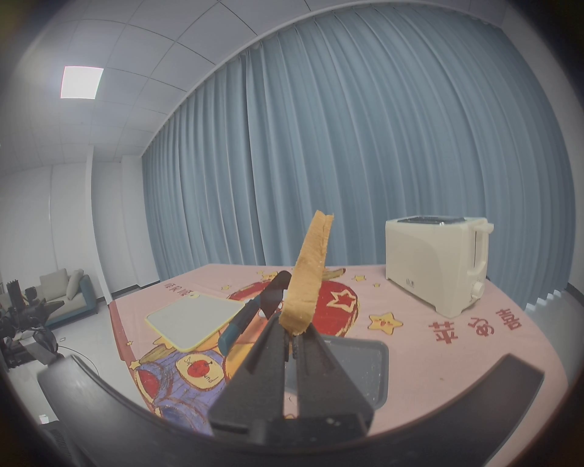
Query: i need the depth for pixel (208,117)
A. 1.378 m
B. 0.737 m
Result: A
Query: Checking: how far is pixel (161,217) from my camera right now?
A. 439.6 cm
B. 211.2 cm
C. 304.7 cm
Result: B
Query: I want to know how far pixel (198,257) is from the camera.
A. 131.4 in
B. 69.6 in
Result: B
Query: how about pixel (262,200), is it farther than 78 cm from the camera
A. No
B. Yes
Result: B
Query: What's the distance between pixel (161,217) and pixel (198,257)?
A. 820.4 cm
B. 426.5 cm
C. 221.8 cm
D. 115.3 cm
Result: D
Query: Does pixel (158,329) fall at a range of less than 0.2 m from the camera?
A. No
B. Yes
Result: A
